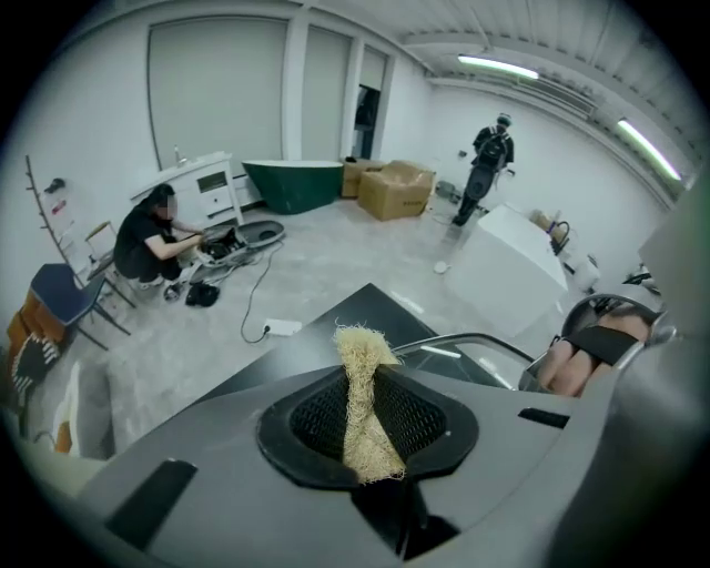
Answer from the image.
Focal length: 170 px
Input: Of the point at (317, 249) and the lid at pixel (487, 357), is the latter farther from the camera?
Output: No
Input: Of the two, the point at (213, 213) and the point at (460, 239), which is closest to the camera?
Output: The point at (213, 213)
Input: Does the point at (246, 182) appear deeper in the image than the point at (315, 313)?
Output: Yes
